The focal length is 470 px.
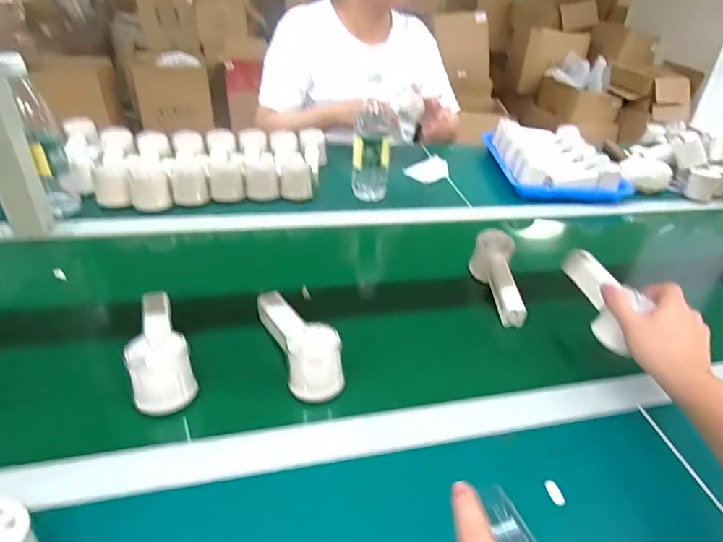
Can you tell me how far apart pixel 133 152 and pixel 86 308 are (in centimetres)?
30.7

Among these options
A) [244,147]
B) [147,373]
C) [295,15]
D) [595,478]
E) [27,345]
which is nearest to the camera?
[595,478]

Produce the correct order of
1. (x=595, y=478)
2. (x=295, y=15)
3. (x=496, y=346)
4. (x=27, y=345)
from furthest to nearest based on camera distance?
1. (x=295, y=15)
2. (x=27, y=345)
3. (x=496, y=346)
4. (x=595, y=478)

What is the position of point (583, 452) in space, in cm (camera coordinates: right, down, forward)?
(21.5, 17.5, 43.8)

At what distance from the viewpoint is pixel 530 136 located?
1.15 meters

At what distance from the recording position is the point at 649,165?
100.8 cm

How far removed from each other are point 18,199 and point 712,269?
1.38 meters

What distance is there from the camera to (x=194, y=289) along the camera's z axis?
3.330 ft

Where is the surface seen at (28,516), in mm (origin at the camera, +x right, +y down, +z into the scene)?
(-223, 166, 341)

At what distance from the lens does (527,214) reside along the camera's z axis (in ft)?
3.04

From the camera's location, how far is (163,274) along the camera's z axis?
3.211 feet

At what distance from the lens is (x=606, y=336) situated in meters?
0.51

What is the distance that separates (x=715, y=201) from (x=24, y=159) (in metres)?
1.28

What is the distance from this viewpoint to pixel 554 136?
1146 mm

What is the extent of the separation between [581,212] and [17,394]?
1.03 meters

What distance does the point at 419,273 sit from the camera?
1010 mm

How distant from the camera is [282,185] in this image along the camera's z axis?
2.894 ft

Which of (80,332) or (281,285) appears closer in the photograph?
(80,332)

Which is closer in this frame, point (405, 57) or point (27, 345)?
point (27, 345)

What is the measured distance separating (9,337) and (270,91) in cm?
77.3

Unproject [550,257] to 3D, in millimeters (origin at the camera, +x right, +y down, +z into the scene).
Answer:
(454, -32, 1093)

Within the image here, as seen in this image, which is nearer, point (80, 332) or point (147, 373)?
point (147, 373)

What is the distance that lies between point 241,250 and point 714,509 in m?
0.84
